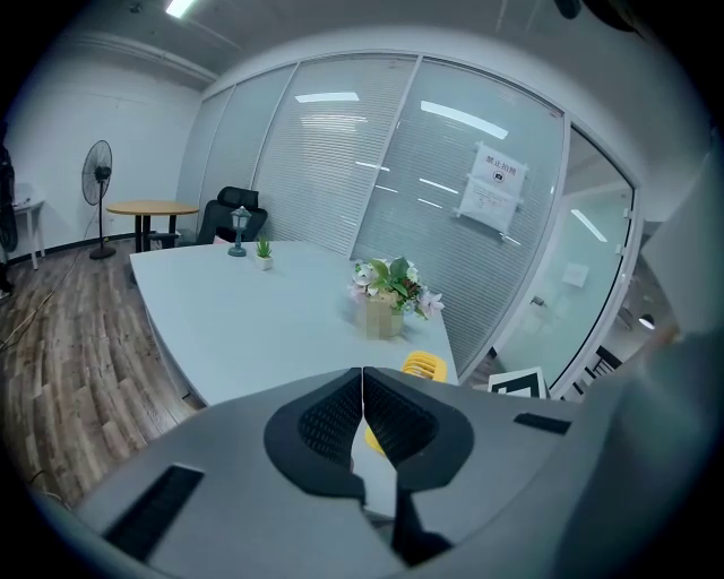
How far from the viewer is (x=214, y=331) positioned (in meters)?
0.254

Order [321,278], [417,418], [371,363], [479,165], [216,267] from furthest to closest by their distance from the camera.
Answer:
[479,165], [321,278], [216,267], [371,363], [417,418]

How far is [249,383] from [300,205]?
4.015 feet

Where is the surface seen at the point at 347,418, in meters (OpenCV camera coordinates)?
(-0.007, 0.074, 0.081)

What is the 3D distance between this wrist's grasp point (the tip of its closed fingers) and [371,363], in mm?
249

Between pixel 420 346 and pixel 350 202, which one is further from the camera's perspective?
pixel 350 202

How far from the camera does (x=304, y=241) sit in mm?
1191

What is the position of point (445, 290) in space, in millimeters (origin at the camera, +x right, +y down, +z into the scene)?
(522, 20, 999)

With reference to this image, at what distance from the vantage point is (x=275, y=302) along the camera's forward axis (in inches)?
16.33

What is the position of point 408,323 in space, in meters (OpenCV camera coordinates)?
(0.157, 0.122, 0.542)

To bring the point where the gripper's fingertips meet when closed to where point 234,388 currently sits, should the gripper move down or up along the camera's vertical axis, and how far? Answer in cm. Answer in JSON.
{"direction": "down", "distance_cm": 8.9}

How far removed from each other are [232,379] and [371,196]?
108.9 cm

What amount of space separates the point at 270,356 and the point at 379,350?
23.4 cm

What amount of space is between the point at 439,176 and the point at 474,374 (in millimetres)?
1989

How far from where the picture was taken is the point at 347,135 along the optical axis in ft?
3.029

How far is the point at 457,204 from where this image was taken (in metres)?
0.857

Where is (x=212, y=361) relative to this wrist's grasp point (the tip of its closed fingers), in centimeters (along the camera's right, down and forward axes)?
(-23.9, 6.3, 9.3)

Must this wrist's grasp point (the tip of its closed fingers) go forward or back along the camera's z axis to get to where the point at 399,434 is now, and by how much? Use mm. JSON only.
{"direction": "back", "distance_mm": 43}

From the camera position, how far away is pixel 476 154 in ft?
2.420

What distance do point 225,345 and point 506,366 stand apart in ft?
8.516

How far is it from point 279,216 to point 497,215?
1.489m

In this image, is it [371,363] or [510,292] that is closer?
[371,363]

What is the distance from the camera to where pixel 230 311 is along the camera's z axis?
0.318 m

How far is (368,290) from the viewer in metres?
0.363

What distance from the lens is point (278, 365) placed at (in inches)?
10.01

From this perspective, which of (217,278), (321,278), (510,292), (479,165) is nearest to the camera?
(217,278)

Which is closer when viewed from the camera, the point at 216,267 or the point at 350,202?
the point at 216,267
